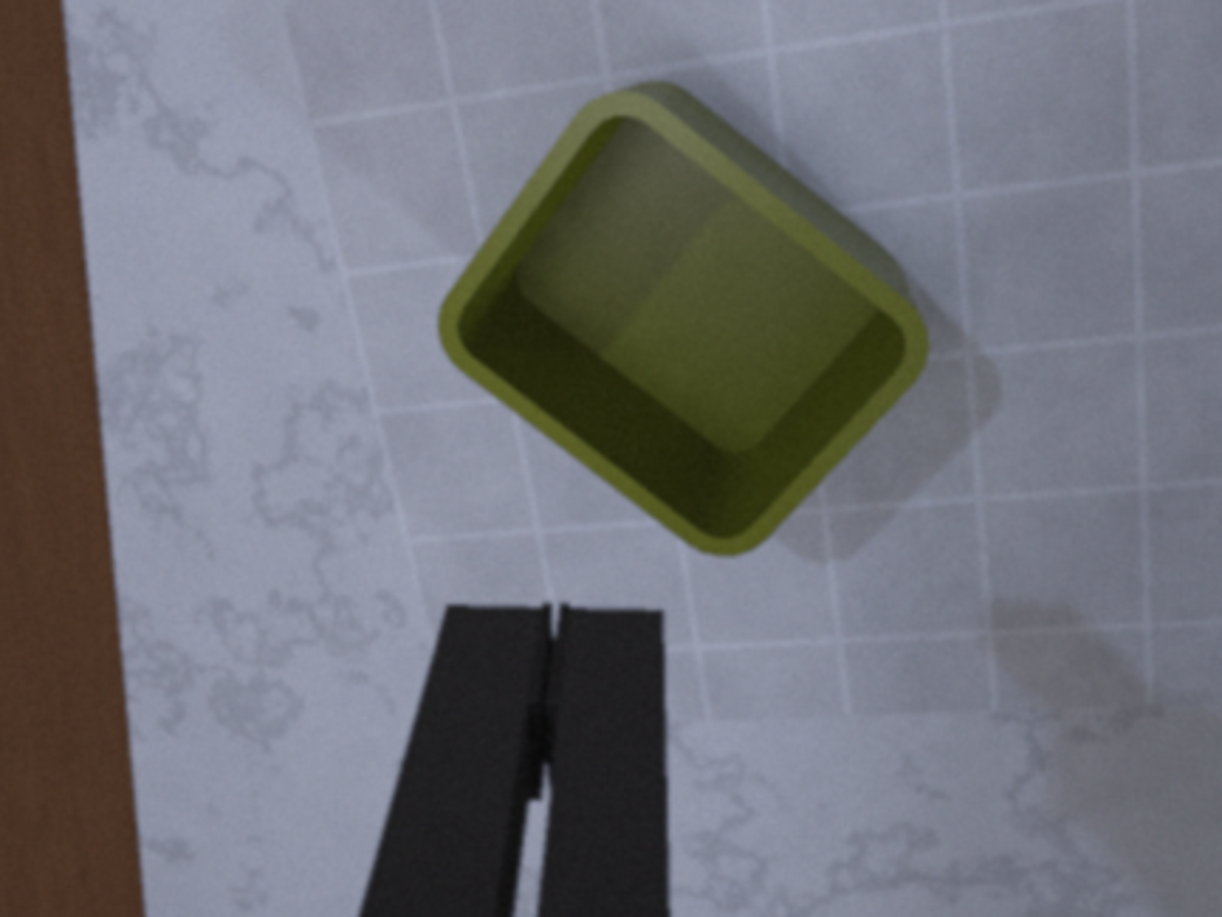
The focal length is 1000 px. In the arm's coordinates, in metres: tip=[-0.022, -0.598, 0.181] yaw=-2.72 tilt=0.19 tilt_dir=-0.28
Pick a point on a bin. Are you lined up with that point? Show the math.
Bin: pixel (684, 317)
Where the gripper would land: (705, 270)
Error right in the picture ≈ -0.007 m
Error up in the picture ≈ -0.018 m
Picture right, in the arm's axes = (cos(yaw), sin(yaw)) = (cos(-2.72), sin(-2.72)) = (-0.912, -0.409)
Picture up, in the arm's axes = (-sin(yaw), cos(yaw)) = (0.409, -0.912)
Move = error right * picture right + error up * picture up = -0.007 * (-0.912, -0.409) + (-0.018) * (0.409, -0.912) = (-0.001, 0.019) m
New position = tip + move = (-0.022, -0.598) + (-0.001, 0.019) = (-0.023, -0.579) m
Length of the move = sqrt((-0.001)^2 + 0.019^2) = 0.019 m
Lined up (within 0.02 m)? 0.019 < 0.02, so yes
